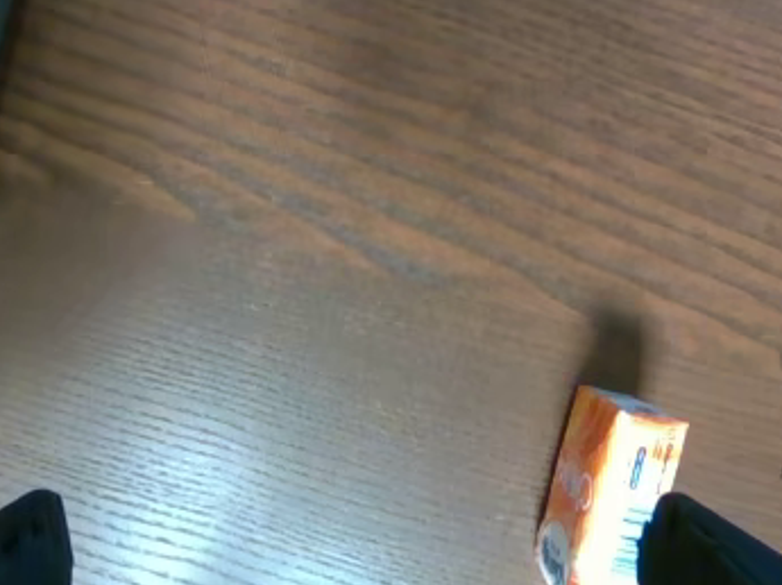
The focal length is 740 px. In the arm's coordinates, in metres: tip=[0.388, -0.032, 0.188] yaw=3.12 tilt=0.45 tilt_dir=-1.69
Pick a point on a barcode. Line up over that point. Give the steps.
Barcode: pixel (619, 558)
Spot straight below the gripper: (323, 354)
Offset right in the picture ≈ 0.099 m
Offset up in the picture ≈ -0.061 m
Picture right, in the arm's axes = (cos(yaw), sin(yaw)) = (cos(3.12), sin(3.12)) = (-1.000, 0.022)
Picture up, in the arm's axes = (-sin(yaw), cos(yaw)) = (-0.022, -1.000)
Move = offset right × picture right + offset up × picture up = 0.099 × (-1.000, 0.022) + (-0.061) × (-0.022, -1.000) = (-0.098, 0.063) m
New position = tip + move = (0.388, -0.032) + (-0.098, 0.063) = (0.290, 0.031) m
Distance to move = √((-0.098)² + 0.063²) = 0.117 m
Lined up to begin with (within 0.02 m)? 0.117 ≥ 0.02, so no
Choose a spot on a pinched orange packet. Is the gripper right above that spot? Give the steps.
Pinched orange packet: pixel (619, 456)
Spot straight below the gripper: (323, 354)
Offset right in the picture ≈ 0.099 m
Offset up in the picture ≈ -0.027 m
Picture right, in the arm's axes = (cos(yaw), sin(yaw)) = (cos(3.12), sin(3.12)) = (-1.000, 0.022)
Picture up, in the arm's axes = (-sin(yaw), cos(yaw)) = (-0.022, -1.000)
Move = offset right × picture right + offset up × picture up = 0.099 × (-1.000, 0.022) + (-0.027) × (-0.022, -1.000) = (-0.098, 0.029) m
New position = tip + move = (0.388, -0.032) + (-0.098, 0.029) = (0.290, -0.003) m
Distance to move = √((-0.098)² + 0.029²) = 0.102 m
Lined up (within 0.02 m)? 0.102 ≥ 0.02, so no
